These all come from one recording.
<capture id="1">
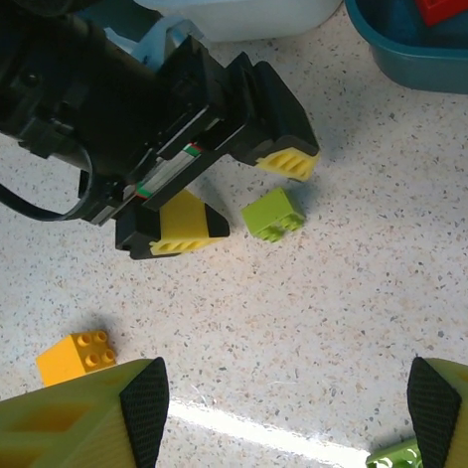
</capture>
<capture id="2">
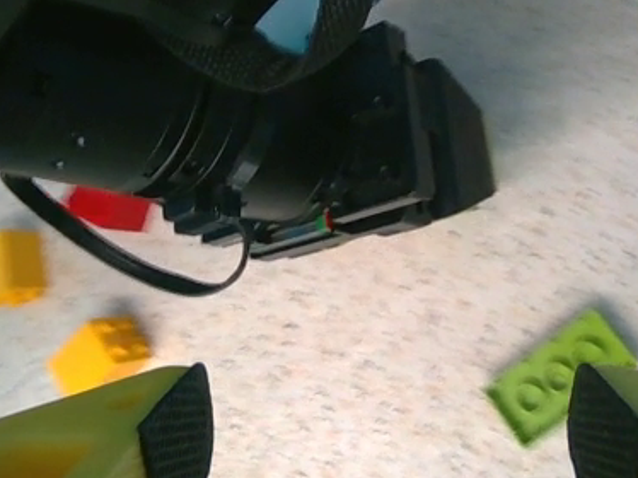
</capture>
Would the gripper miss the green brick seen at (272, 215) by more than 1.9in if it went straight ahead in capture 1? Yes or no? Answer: No
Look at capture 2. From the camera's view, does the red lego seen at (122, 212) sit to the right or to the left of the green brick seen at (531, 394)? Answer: Left
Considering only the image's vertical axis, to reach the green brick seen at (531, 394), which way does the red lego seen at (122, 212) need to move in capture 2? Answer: Down
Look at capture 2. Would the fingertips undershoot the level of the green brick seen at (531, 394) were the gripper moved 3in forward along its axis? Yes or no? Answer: Yes
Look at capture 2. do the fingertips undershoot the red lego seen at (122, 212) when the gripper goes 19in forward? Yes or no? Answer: No
